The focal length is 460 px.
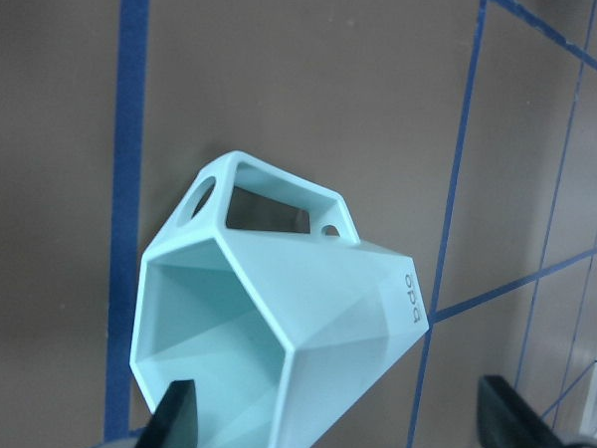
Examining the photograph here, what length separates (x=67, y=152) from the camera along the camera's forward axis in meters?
0.146

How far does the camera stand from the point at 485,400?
0.458 feet

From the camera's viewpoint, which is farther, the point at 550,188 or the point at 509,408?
the point at 550,188

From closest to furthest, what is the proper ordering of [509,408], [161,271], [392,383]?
[509,408] → [161,271] → [392,383]

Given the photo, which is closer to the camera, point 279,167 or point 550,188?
point 279,167

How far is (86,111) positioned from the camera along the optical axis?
0.148m

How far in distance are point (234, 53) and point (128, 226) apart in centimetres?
7.9

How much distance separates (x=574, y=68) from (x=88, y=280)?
50.4cm

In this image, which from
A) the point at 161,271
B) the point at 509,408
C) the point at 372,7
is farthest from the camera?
the point at 372,7

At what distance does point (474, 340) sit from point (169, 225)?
34.8cm

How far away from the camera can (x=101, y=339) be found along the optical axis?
167 millimetres

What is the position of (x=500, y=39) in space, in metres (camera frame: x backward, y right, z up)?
(-0.342, 0.150, 0.137)

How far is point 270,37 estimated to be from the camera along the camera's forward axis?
19.3 centimetres

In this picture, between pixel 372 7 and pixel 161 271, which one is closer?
pixel 161 271

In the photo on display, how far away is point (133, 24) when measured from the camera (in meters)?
0.153

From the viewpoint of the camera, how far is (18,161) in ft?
0.451

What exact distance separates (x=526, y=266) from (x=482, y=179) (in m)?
0.176

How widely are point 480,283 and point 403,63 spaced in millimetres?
229

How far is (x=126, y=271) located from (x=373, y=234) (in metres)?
0.153

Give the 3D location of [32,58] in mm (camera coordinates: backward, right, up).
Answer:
(-135, -78, 49)

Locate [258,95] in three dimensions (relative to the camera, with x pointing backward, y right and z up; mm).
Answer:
(-195, -17, 55)

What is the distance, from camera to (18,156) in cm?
13.7

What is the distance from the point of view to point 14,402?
0.150m
